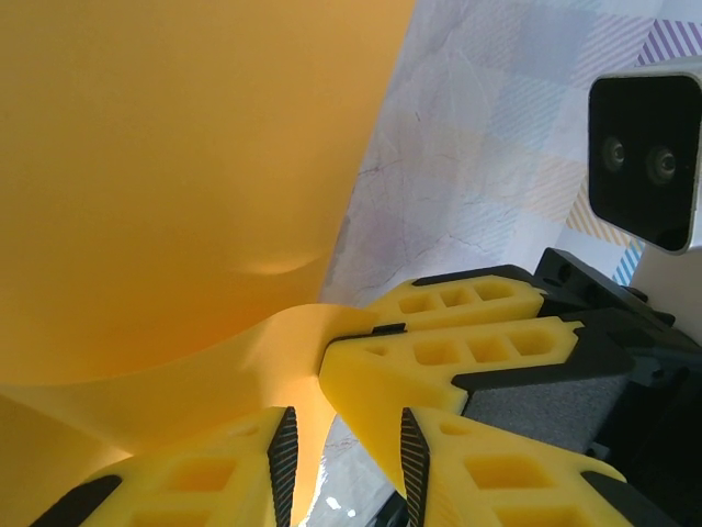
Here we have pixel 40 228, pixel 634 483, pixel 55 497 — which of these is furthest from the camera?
pixel 634 483

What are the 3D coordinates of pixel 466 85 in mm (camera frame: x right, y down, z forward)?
(43, -64, 152)

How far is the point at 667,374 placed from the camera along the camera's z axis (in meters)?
0.097

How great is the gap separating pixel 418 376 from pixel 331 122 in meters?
0.062

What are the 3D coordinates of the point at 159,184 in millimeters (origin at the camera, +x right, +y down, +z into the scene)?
(-31, -14, 73)

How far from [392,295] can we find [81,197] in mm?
90

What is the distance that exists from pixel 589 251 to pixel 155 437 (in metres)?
0.609

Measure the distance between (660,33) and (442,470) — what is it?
1.988 feet

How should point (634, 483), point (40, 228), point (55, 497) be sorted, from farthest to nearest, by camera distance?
point (634, 483) > point (55, 497) > point (40, 228)

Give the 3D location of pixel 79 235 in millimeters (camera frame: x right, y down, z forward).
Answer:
(-41, -5, 66)

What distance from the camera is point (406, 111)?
0.414 feet

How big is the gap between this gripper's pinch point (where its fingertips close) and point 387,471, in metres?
0.021

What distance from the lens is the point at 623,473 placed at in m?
0.108

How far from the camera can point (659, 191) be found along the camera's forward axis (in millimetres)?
108

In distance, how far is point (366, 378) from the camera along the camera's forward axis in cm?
10.4

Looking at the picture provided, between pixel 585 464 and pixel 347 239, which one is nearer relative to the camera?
pixel 585 464

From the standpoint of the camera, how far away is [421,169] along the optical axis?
0.151 metres

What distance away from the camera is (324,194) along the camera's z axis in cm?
11.1

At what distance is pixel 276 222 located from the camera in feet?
0.331

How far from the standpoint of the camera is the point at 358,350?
10.9 centimetres

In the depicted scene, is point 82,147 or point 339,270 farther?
point 339,270

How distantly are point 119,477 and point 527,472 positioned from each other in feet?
0.204

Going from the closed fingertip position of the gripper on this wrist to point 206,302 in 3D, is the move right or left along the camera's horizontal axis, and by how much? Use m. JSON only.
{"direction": "left", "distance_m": 0.031}

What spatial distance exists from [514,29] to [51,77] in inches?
6.54

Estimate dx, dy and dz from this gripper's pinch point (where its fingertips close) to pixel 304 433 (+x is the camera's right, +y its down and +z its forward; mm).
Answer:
(-13, 14, 33)

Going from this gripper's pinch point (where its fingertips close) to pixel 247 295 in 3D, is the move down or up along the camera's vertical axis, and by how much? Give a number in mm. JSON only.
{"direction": "up", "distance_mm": 28}

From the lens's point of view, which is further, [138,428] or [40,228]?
[138,428]
